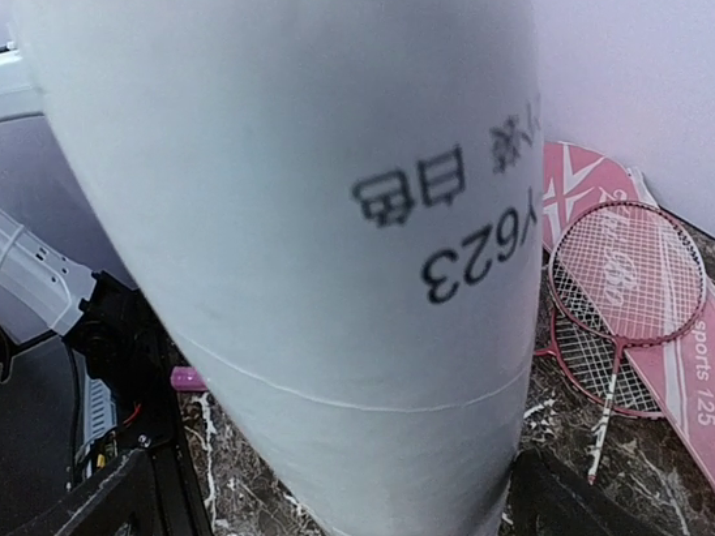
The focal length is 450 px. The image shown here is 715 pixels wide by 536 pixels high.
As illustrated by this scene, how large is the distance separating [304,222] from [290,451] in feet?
0.15

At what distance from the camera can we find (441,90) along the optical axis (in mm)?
42

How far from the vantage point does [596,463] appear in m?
0.33

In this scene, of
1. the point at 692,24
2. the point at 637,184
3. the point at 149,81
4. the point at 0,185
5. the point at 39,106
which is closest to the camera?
the point at 149,81

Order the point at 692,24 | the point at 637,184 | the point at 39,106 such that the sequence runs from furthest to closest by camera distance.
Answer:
1. the point at 637,184
2. the point at 692,24
3. the point at 39,106

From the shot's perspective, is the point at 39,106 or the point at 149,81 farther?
the point at 39,106

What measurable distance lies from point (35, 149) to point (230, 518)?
1.673ft

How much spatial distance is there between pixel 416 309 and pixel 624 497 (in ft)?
1.25

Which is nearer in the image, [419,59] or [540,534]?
[419,59]

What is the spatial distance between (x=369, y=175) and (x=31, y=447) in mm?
610

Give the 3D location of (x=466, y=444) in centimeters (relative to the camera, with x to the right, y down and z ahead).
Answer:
(1.9, 3.1, 7.3)

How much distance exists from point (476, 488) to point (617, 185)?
652mm

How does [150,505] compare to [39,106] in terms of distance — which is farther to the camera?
[39,106]

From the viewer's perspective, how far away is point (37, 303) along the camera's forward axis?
354mm

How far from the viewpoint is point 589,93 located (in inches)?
24.99

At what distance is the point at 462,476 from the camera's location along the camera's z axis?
0.08 m

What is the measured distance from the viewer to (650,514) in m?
0.28

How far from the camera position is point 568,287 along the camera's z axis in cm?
47.5

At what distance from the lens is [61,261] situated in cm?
37.2

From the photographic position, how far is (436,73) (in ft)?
0.13

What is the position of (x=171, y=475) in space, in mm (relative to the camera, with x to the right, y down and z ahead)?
(-184, 211, 391)

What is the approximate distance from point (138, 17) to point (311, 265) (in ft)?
0.10

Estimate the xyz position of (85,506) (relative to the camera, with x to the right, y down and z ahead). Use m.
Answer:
(-0.050, 0.045, 0.064)
